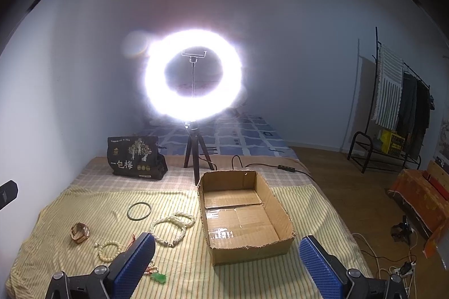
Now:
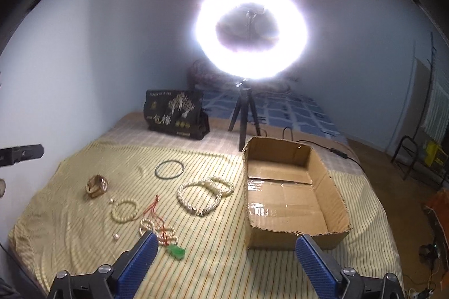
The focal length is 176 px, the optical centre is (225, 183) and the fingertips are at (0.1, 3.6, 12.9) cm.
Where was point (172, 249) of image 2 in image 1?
[155, 276]
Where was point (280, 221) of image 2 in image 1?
[236, 240]
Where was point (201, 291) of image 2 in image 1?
out of view
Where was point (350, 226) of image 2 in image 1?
[294, 232]
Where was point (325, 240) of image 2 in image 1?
[276, 248]
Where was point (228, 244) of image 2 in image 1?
[198, 265]
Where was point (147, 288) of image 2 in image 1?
out of view
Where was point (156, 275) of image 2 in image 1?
[147, 298]
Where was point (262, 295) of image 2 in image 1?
[233, 298]
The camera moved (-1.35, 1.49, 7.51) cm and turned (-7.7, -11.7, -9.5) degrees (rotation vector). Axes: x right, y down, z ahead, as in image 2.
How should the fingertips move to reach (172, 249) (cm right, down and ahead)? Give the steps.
Same point in image 1: (155, 276)
Lens distortion: too large to triangulate
Depth: about 25.0 cm
Right of the camera: about -8.1 cm
Down from the camera: about 10.2 cm
Offset = (right, down, depth) - fingertips = (-8.1, 10.2, 25.0) - (0.1, 3.6, 12.9) = (-8.2, 6.6, 12.1) cm
Between the fingers? no
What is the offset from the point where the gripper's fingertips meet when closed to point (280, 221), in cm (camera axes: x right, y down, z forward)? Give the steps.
Same point in image 1: (236, 240)
Lens distortion: too large to triangulate
Depth: about 29.4 cm
Right of the camera: about 9.7 cm
Down from the camera: about 6.8 cm
Offset = (right, down, depth) - fingertips = (9.7, 6.8, 29.4) - (0.1, 3.6, 12.9) = (9.6, 3.2, 16.5) cm
Between the fingers? no
